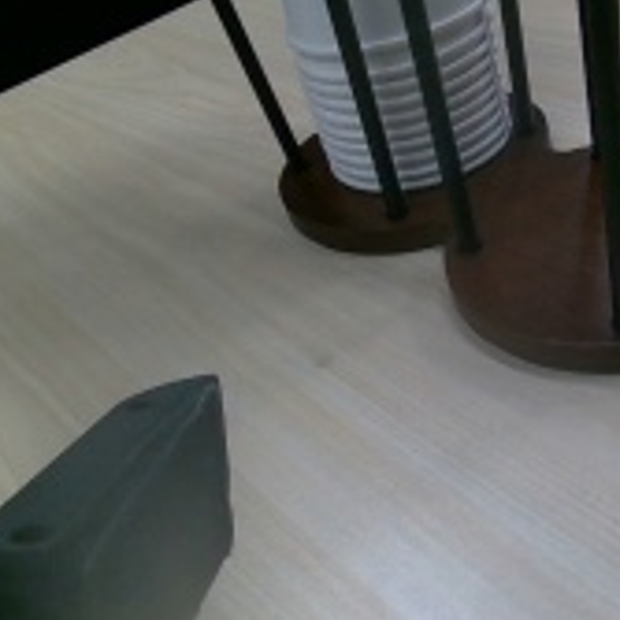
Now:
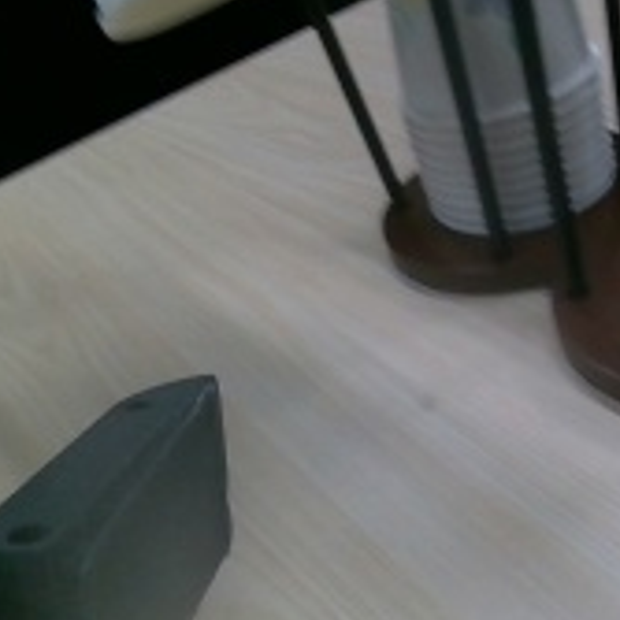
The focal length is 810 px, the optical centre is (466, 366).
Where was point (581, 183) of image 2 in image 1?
[474, 140]
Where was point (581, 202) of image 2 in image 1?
[474, 159]
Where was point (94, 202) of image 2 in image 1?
out of view
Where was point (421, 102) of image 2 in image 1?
[311, 59]
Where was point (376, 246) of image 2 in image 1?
[275, 209]
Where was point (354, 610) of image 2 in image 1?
[247, 563]
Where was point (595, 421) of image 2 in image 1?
[486, 373]
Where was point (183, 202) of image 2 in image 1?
[78, 168]
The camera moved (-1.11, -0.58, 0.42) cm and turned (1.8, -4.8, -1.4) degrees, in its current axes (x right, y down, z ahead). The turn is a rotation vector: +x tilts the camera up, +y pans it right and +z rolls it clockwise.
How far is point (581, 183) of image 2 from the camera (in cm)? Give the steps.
Match in image 1: (474, 140)
Lens distortion: small
Corrected for the turn = (474, 140) rotated by (-1.8, 4.8, 1.4) degrees = (547, 167)
Disparity in x = 547 - 581 = -34 px
Pixels from centre = 547 - 466 = 81 px
Depth = (focal length * move right - pixels from centre * move ahead) / disparity = (810 * (-1.11) - 81 * 0.42) / (-34) = (-899.1 - 34.02) / (-34) = -933.12 / (-34) = 27.4 cm
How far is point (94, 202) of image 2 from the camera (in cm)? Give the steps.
Match in image 1: out of view, so can't triangulate
Depth: about 44.5 cm
